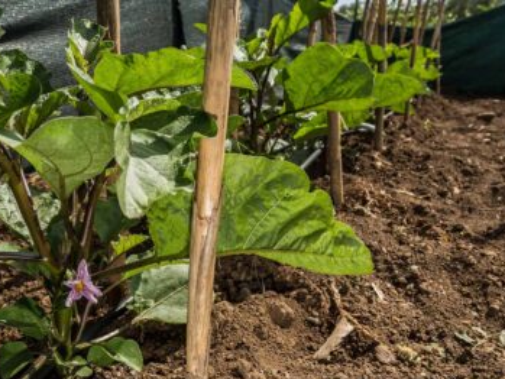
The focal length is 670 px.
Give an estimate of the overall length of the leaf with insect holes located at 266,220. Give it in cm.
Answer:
The length of the leaf with insect holes located at 266,220 is about 21.5 cm.
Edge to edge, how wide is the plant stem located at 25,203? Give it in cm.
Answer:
The width of the plant stem located at 25,203 is 1.4 cm.
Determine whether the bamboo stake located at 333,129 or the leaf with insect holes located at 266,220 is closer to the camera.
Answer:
Comparing how far the bamboo stake located at 333,129 and the leaf with insect holes located at 266,220 are from the camera, the nearer is the leaf with insect holes.
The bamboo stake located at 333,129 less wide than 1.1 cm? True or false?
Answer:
false
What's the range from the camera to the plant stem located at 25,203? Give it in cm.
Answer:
The distance between the lens and the plant stem located at 25,203 is 63.4 cm.
